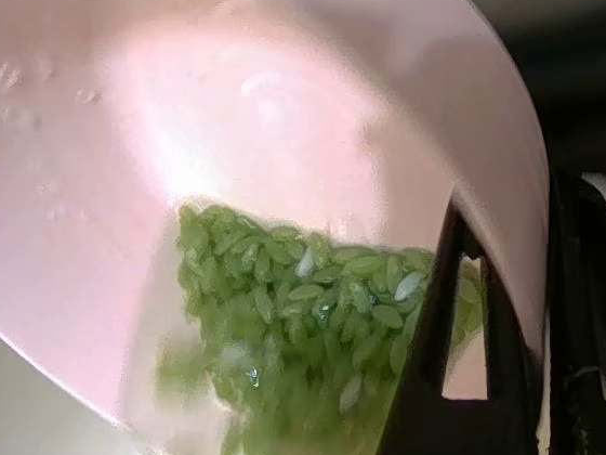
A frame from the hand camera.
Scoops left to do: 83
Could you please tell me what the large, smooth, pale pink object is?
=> It looks like a bowl or a similar rounded container.
What's the camera depth reading for pixel column 60, row 241? Answer in centimetres. Leave out the unit.
=> 18.7
What's the spatial distance between pixel column 109, row 215 and the pale pink bowl near column 89, row 111? Answer in centimetres. Leave out the unit.
=> 2.7
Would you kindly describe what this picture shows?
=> A close-up view shows a clump of small green, grain-like pieces in a pale pink container, with a black gripper part at the right.
What's the depth of the pale pink bowl near column 89, row 111 in this frame? Answer in centimetres. Leave out the unit.
=> 17.5
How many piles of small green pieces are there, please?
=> One pile.
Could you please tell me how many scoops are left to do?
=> There are 83 scoops left to do.
What's the distance from my viewpoint to pixel column 4, row 119? Answer in centimetres. Leave out the unit.
=> 17.1
